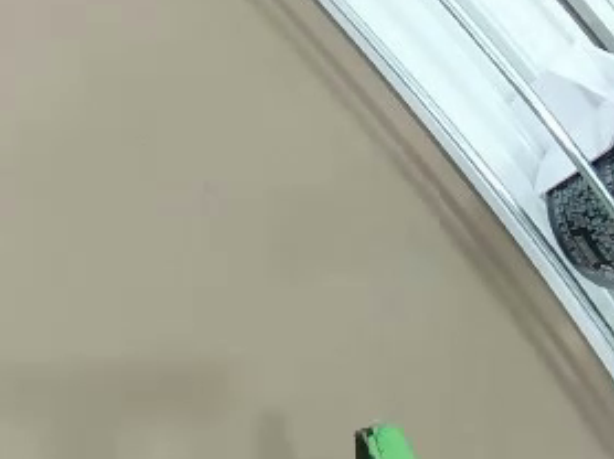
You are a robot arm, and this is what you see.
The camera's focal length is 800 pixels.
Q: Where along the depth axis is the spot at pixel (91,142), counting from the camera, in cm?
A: 24.7 cm
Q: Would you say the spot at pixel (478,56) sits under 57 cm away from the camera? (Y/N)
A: Y
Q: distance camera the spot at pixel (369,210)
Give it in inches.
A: 10.0 in
